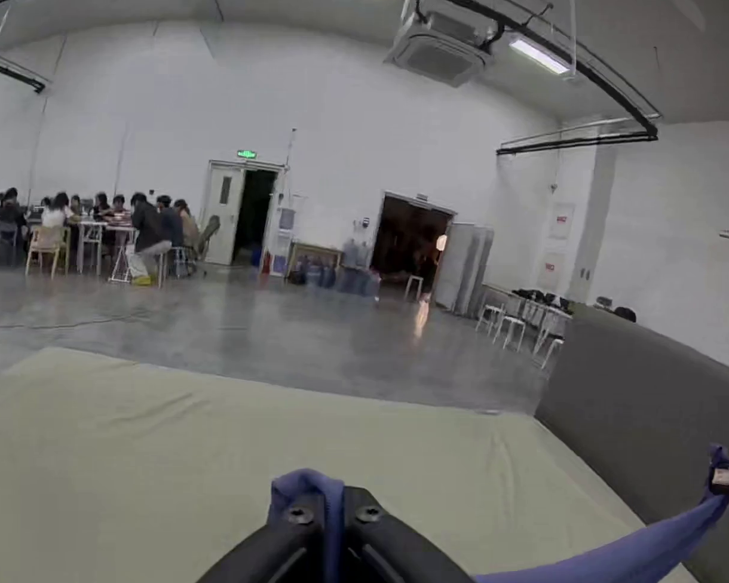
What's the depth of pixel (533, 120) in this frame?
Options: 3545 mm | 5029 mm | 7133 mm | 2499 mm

7133 mm

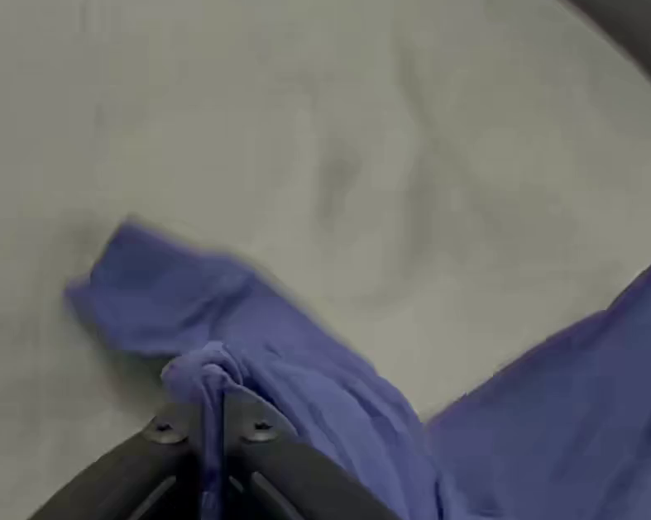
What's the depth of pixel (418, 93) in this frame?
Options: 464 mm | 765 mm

464 mm

